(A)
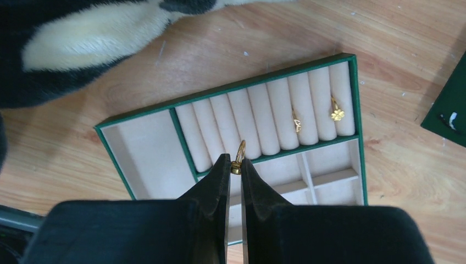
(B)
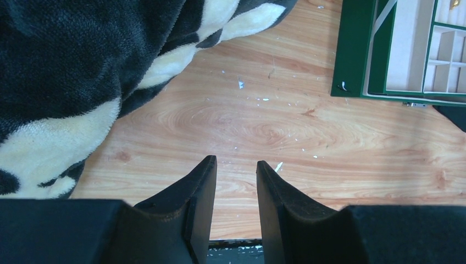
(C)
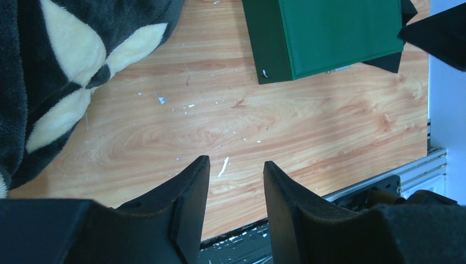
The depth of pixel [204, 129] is 35 cm.
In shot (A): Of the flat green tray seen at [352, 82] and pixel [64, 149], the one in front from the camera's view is the flat green tray seen at [352, 82].
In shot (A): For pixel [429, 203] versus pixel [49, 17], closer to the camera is pixel [49, 17].
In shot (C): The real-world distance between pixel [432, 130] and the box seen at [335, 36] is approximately 55 cm.
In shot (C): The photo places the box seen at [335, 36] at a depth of 32 cm.
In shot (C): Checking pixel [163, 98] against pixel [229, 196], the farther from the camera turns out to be pixel [229, 196].
